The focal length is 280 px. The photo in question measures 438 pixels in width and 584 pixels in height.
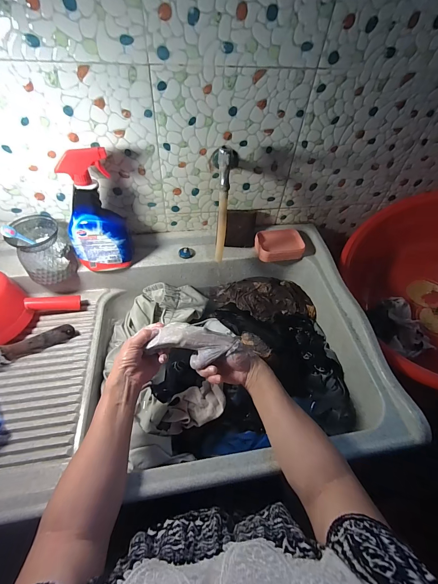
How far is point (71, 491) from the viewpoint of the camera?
0.36 m

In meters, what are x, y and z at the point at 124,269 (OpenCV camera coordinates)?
(-0.239, -0.056, 0.701)

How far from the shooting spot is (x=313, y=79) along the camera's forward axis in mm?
517

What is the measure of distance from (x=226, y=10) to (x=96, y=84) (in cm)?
23.8

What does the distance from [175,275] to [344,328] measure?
17.13 inches

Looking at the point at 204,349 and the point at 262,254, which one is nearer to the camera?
the point at 204,349

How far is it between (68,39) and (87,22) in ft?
0.12

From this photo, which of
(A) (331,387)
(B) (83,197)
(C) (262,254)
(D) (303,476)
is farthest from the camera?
(C) (262,254)

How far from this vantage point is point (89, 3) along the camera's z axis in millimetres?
395

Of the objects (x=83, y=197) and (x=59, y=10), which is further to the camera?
(x=83, y=197)

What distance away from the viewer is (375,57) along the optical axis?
506mm

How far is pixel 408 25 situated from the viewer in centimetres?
47.5

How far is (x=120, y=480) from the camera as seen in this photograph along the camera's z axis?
394 millimetres

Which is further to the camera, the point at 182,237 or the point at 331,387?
the point at 182,237

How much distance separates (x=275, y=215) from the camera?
30.00 inches

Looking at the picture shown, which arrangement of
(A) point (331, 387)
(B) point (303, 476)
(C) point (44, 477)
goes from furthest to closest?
(A) point (331, 387) → (C) point (44, 477) → (B) point (303, 476)

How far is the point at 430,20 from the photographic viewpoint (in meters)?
0.48

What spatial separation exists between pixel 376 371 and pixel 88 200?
67.4 cm

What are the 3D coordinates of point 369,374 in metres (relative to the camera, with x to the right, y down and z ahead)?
(0.302, 0.165, 0.556)

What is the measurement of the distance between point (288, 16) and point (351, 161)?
331 millimetres

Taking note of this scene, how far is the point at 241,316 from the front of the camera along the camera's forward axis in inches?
28.03

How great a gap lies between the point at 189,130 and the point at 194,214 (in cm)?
20.4

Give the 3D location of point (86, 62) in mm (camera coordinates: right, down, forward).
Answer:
(-213, -370, 447)
